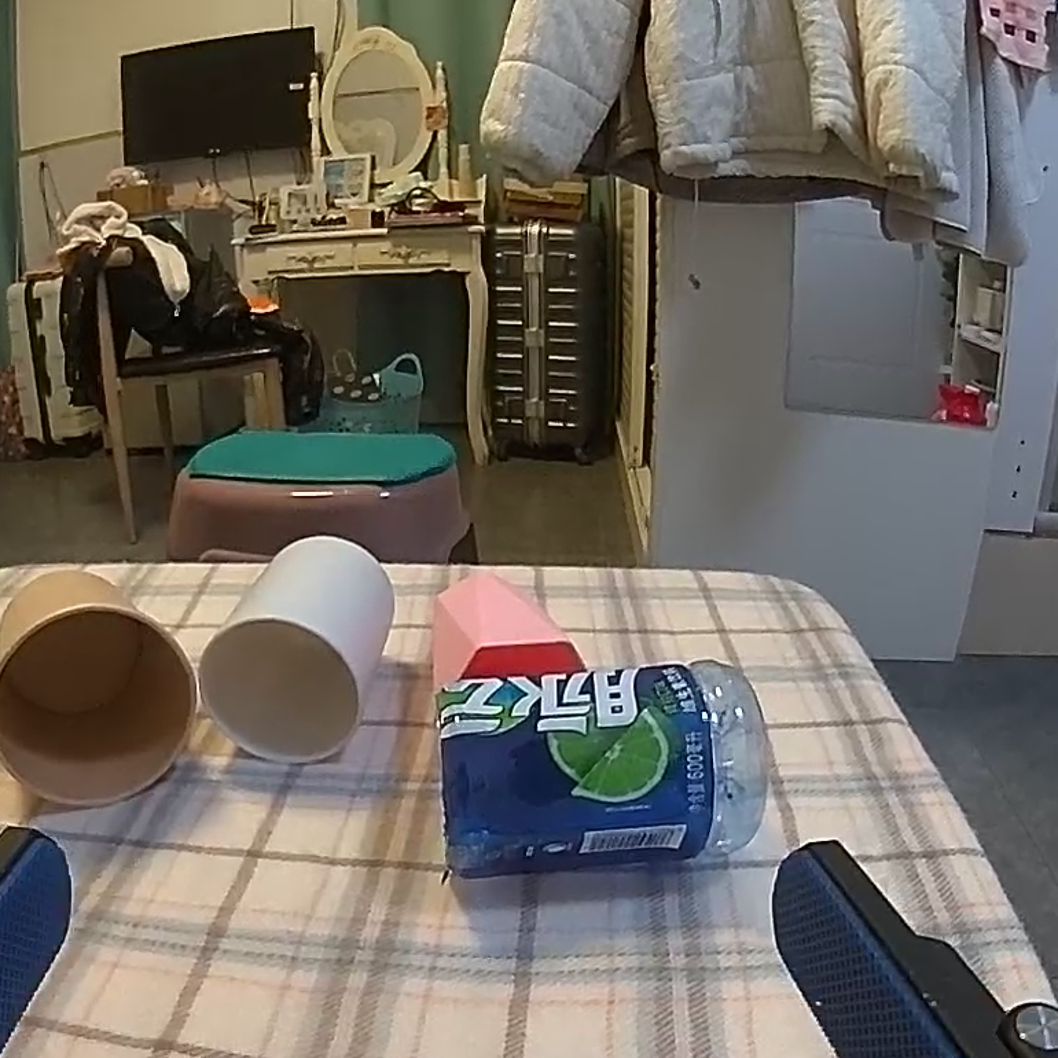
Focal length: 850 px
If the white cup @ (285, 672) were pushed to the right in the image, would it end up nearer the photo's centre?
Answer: yes
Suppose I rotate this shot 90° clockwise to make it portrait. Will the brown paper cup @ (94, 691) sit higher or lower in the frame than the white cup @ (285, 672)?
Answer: higher
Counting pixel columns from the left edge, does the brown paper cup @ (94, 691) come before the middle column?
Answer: yes
